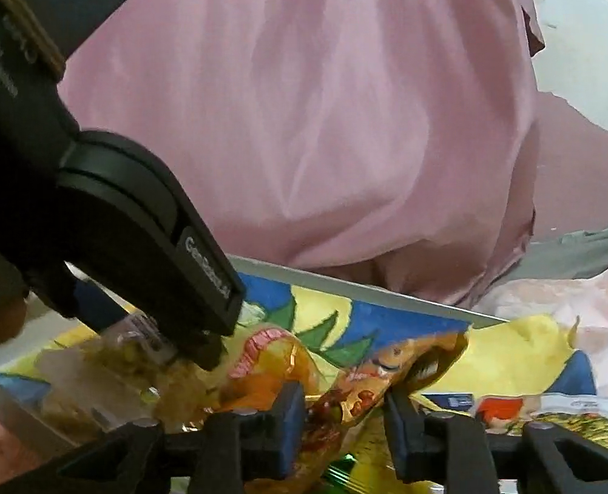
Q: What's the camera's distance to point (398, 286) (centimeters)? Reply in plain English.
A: The distance from the camera to point (398, 286) is 55.6 cm.
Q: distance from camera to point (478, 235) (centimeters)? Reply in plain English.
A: In this image, the depth of point (478, 235) is roughly 46.0 cm.
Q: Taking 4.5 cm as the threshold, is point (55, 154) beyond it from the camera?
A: Yes.
